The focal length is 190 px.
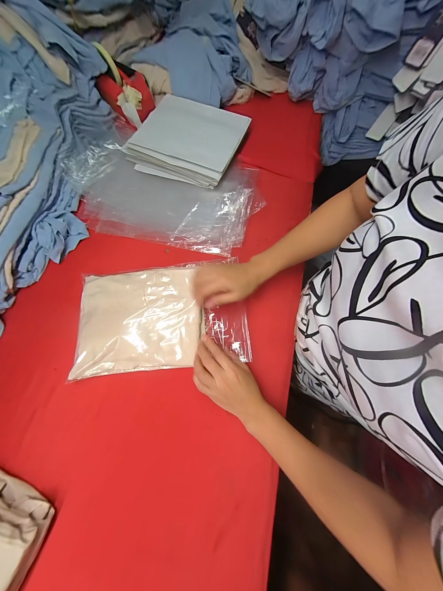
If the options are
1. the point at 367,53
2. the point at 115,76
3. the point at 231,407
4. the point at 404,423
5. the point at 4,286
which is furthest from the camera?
the point at 115,76

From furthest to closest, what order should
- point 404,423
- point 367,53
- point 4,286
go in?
point 367,53, point 4,286, point 404,423

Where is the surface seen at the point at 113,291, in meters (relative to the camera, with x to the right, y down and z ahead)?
(-0.222, -0.009, 0.386)

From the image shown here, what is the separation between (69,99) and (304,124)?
60.6 cm

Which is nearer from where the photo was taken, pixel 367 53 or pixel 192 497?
pixel 192 497

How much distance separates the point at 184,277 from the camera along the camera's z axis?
15.92 inches

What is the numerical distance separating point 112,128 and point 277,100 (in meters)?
0.48

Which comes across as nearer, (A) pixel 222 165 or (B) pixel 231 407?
(B) pixel 231 407

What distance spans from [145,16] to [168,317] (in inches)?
41.09

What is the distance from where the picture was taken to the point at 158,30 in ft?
2.26

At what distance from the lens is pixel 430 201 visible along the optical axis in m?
0.16

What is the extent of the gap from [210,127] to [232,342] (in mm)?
556

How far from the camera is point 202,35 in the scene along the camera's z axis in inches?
20.16

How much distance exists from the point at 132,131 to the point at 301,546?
4.510 feet

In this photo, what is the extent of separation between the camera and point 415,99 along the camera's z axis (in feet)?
1.49

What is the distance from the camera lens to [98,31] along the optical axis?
0.56 meters

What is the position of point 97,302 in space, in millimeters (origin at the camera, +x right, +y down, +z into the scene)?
(-247, 15, 376)

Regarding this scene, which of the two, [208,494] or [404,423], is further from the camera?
[208,494]

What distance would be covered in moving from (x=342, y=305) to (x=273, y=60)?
724 mm

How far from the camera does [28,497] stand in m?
0.31

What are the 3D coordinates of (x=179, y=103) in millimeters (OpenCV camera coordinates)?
(-117, -537, 525)

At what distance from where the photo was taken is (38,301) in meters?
0.42

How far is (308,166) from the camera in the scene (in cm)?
48.8
